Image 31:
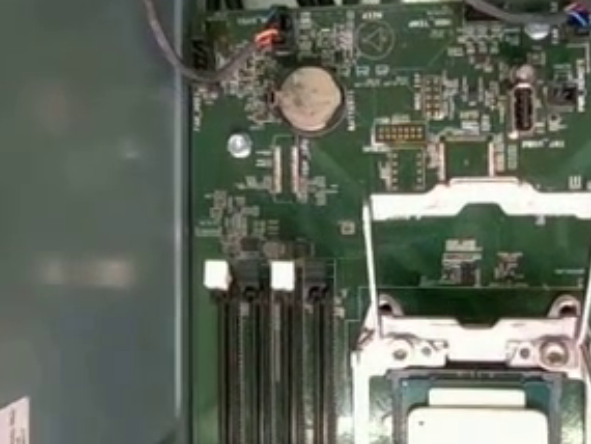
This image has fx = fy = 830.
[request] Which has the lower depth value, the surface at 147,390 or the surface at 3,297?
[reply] Closer: the surface at 3,297
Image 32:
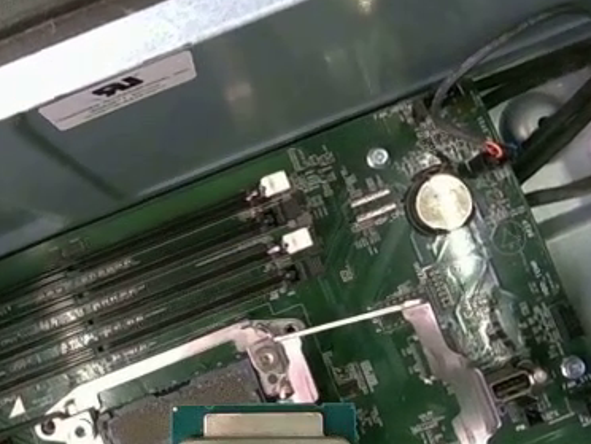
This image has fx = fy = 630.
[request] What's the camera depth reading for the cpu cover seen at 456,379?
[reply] Approximately 8.9 inches.
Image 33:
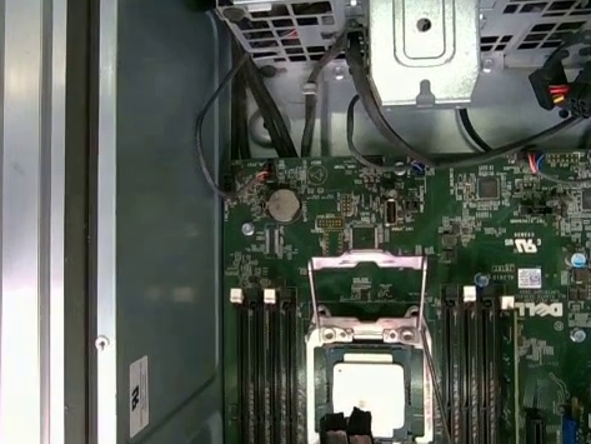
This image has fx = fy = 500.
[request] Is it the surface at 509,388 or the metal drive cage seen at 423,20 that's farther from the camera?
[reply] That would be the surface at 509,388.
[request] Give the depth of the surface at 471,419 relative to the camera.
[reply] 11.3 inches.
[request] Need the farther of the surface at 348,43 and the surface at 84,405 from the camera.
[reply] The more distant is the surface at 348,43.
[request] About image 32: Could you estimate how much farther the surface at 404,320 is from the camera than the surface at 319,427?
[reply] Around 3.0 inches, I think.
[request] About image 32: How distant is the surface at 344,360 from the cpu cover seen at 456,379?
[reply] Around 1.5 inches.
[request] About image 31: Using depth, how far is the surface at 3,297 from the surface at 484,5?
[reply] They're about 6.4 inches apart.
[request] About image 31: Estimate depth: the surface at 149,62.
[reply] It's roughly 9.4 inches from the lens.
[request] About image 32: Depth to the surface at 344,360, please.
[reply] I'd estimate 8.9 inches.
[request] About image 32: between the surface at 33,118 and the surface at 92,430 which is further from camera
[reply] The surface at 92,430 is further away.
